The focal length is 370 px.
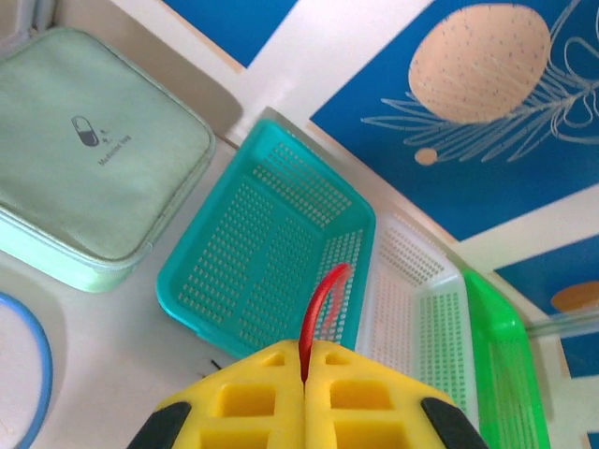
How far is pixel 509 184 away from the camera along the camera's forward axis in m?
0.631

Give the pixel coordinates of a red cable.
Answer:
[322,295]

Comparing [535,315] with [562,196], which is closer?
[562,196]

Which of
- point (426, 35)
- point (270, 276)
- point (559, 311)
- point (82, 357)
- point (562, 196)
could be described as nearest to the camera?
point (82, 357)

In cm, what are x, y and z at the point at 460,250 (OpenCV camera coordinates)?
(34.2, 5.6, 78.4)

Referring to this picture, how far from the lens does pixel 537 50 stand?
1.528 ft

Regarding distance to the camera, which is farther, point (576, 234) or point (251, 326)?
point (576, 234)

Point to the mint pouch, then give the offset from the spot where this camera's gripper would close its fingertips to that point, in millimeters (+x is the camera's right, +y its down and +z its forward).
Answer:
(84,159), offset (-227, -102, 289)

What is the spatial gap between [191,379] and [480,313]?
71.7 centimetres

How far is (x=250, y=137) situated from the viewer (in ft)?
1.746

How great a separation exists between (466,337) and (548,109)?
0.403m

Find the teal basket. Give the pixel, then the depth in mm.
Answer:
(173, 282), 370 mm

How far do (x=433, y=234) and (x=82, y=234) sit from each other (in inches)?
25.05

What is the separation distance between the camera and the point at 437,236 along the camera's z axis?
764mm

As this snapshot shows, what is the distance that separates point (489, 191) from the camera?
2.132 feet

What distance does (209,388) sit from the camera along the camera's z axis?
0.068m

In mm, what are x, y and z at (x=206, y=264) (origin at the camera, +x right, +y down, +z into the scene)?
(-131, 56, 514)

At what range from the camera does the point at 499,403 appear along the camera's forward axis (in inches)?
31.24

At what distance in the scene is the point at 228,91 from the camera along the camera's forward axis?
591 mm

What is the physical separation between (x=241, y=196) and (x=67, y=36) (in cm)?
30.6
